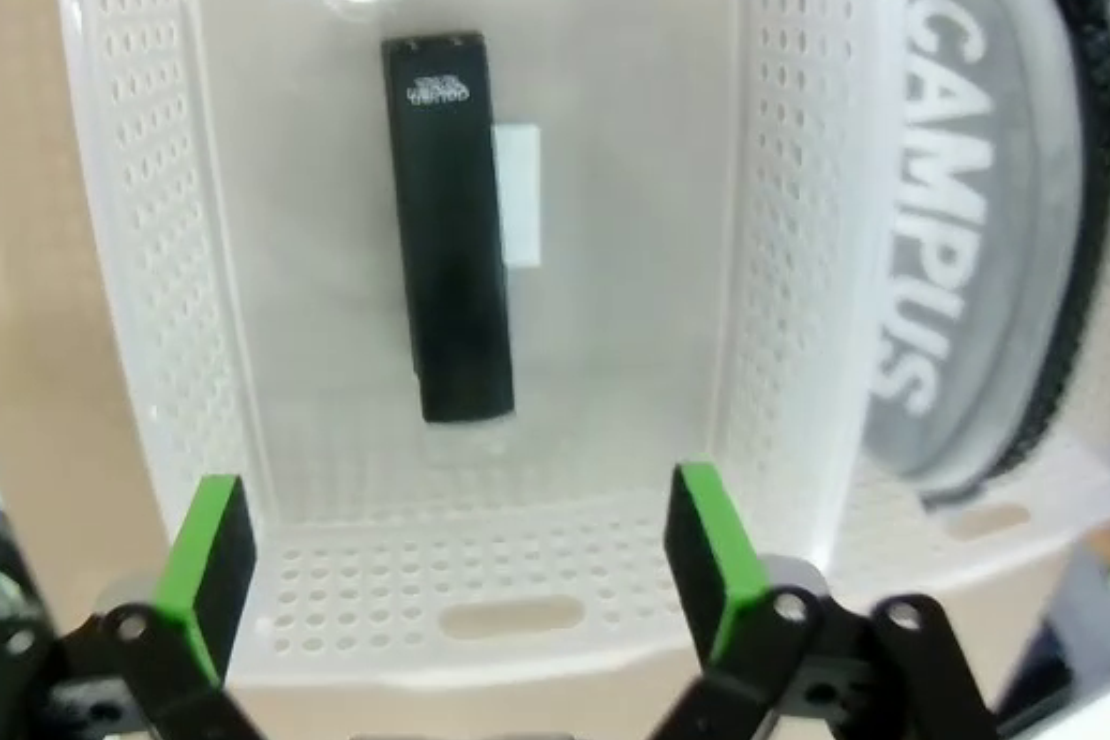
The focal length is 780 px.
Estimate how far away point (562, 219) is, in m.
0.27
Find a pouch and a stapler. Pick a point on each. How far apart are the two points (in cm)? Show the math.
Pouch: pixel (971, 292), depth ~ 22.2 cm
Stapler: pixel (448, 228), depth ~ 21.9 cm
Difference across the image ~ 17.7 cm
Depth difference = 22.2 - 21.9 = 0.3 cm
Total distance = sqrt(difference across the image**2 + depth difference**2) = sqrt(17.7**2 + 0.3**2) = 17.7 cm
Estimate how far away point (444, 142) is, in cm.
21.6
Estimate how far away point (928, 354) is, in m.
0.24
